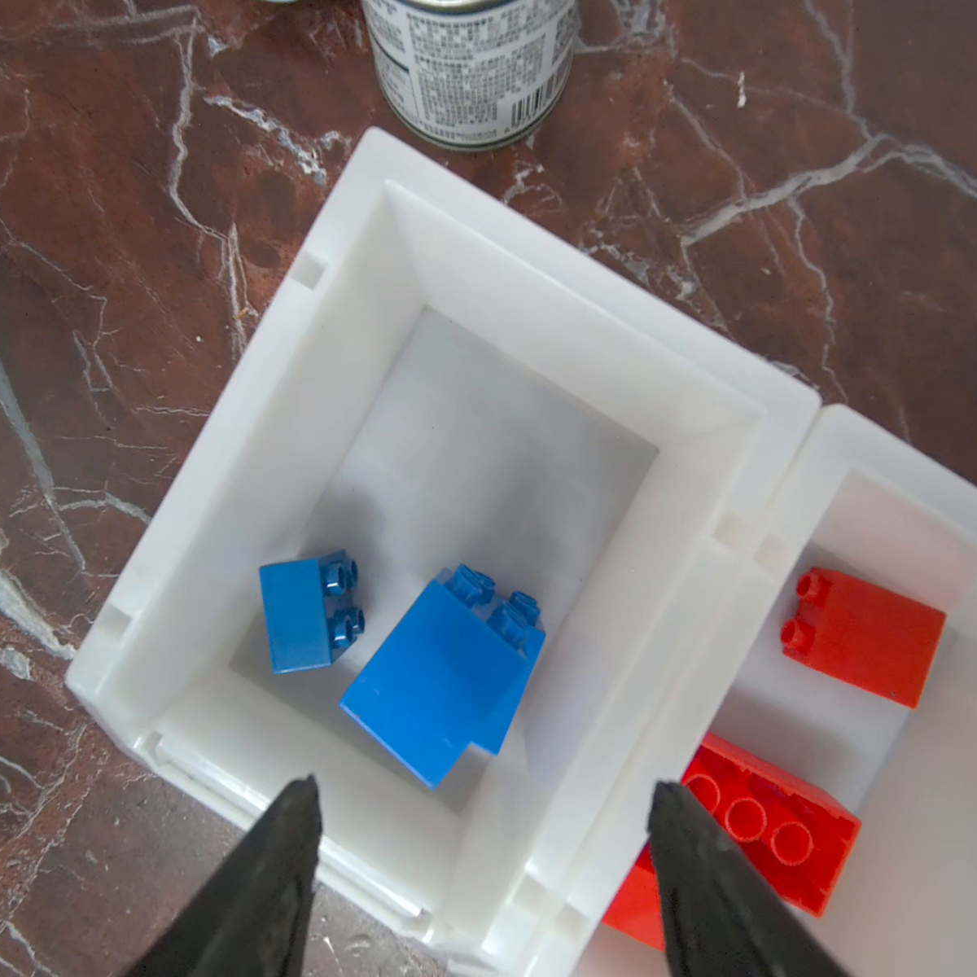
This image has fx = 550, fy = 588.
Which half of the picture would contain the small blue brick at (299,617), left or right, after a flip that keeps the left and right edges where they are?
Left
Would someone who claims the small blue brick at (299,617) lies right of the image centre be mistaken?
Yes
